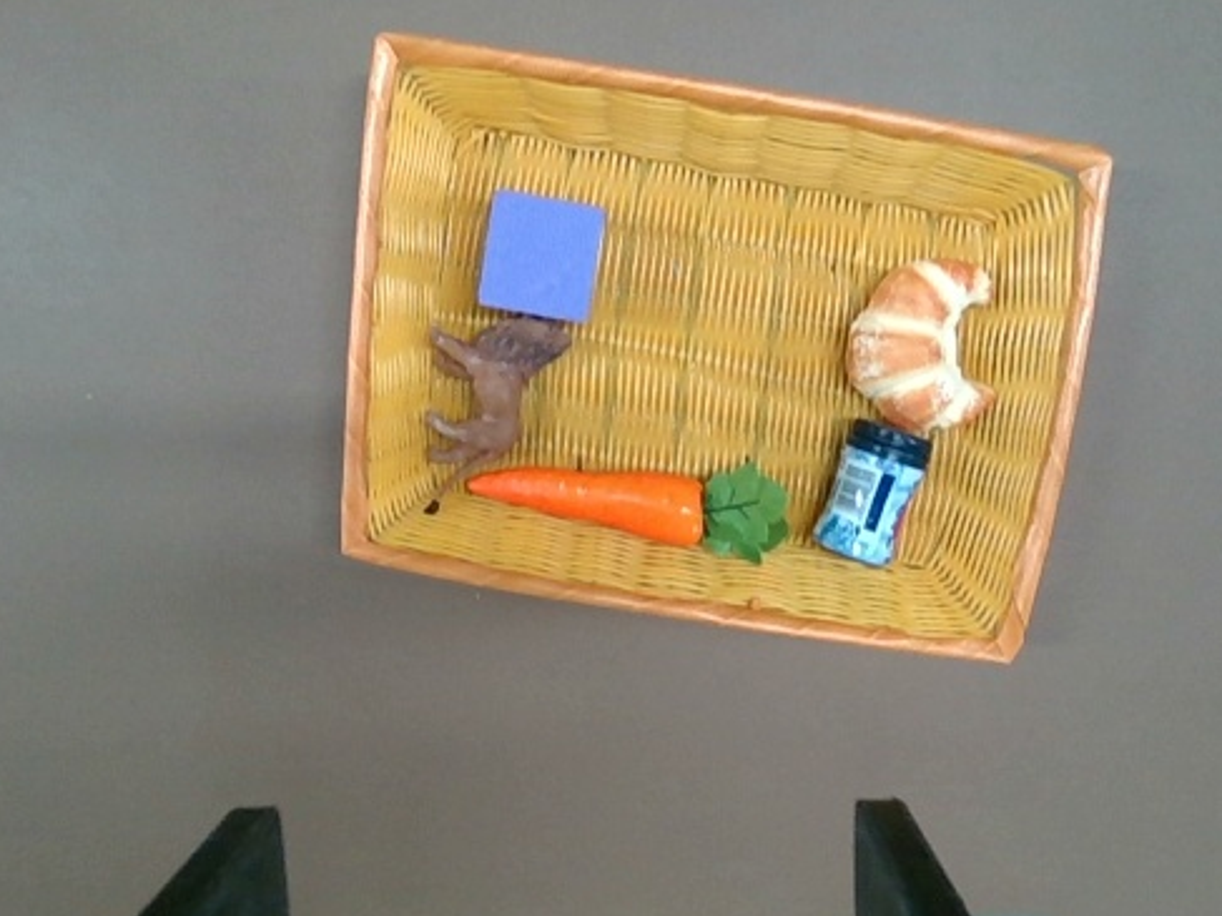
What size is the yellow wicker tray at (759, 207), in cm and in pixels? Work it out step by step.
True size ~ 39.8 cm
Opposite edges: (354, 296), (1075, 409)
Size in the image = sqrt((1075 - 354)**2 + (409 - 296)**2) = 730 px
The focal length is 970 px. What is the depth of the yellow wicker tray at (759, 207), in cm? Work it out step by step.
Distance = focal length * true size / size in the image = 970 * 39.8 / 730 = 52.9 cm
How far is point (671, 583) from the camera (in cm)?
56.9
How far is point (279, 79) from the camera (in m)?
0.566
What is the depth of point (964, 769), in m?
0.630
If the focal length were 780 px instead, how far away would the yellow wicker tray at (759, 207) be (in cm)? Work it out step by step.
Distance = focal length * true size / size in the image = 780 * 39.8 / 730 = 42.5 cm
